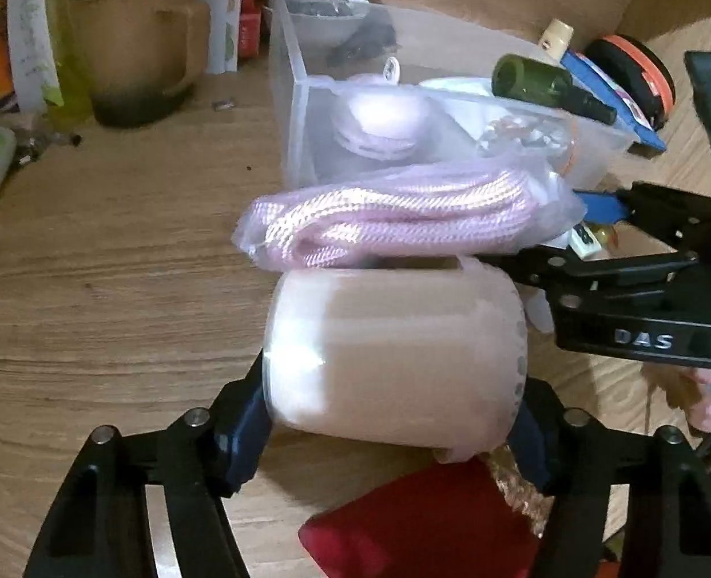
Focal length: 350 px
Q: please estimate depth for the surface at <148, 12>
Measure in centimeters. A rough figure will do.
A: 13
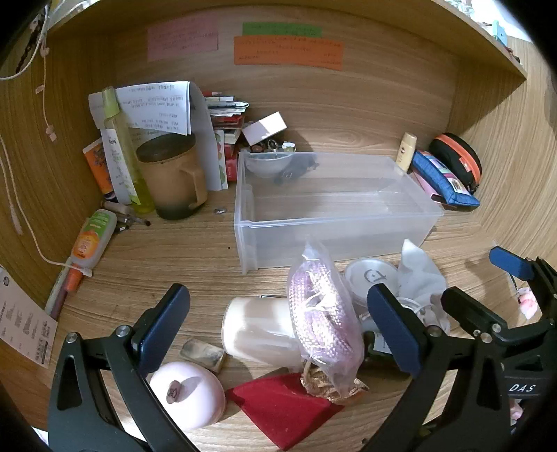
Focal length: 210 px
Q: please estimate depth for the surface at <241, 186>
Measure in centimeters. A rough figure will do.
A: 23
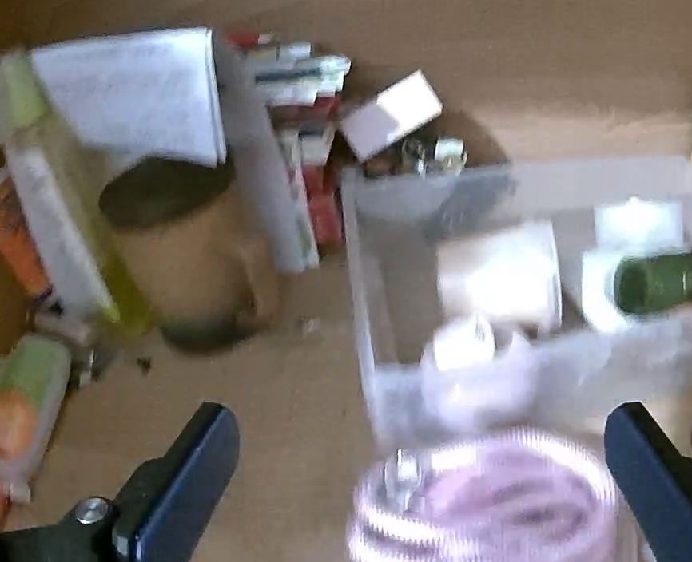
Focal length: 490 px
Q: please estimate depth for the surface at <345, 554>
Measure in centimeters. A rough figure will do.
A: 20
